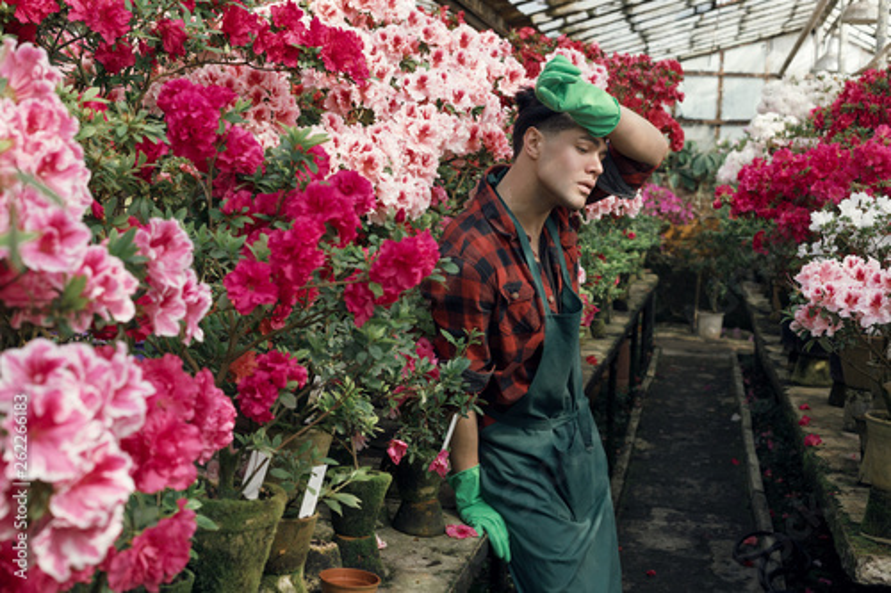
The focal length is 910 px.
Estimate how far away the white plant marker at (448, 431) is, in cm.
200.1
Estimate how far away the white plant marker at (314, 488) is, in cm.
153.3
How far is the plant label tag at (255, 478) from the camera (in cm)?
142.0
